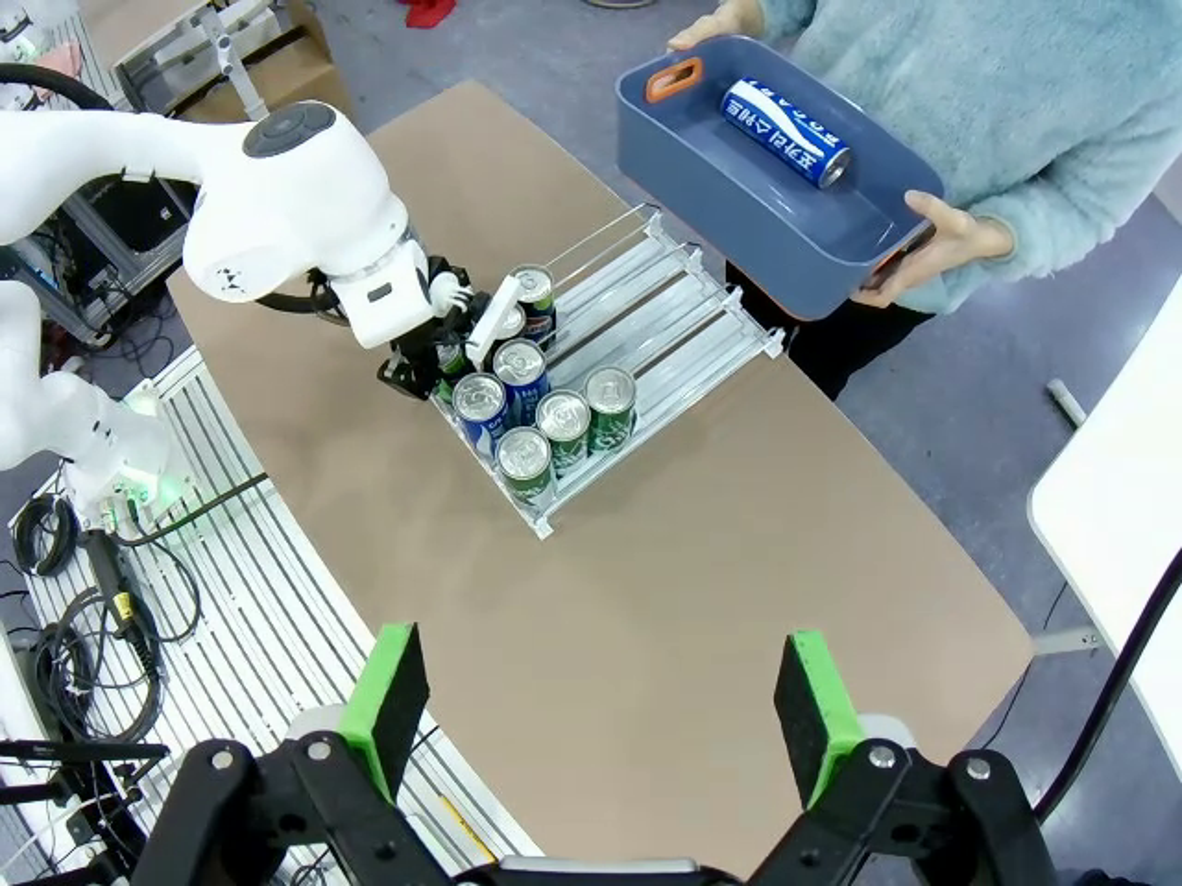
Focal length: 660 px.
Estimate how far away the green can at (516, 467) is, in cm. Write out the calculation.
Physical size ≈ 4.8 cm
Edges: (499, 470), (550, 464)
Size in the image = √((550 − 499)² + (470 − 464)²) = 51 px
Depth = focal length × physical size / size in the image = 660 × 4.8 / 51 = 62.1 cm
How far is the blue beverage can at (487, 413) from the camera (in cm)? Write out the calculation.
Physical size ≈ 4.7 cm
Edges: (463, 425), (506, 404)
Size in the image = √((506 − 463)² + (425 − 404)²) = 48 px
Depth = focal length × physical size / size in the image = 660 × 4.7 / 48 = 64.6 cm
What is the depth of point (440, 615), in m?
0.71
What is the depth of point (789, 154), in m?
0.60
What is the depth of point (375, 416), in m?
0.78
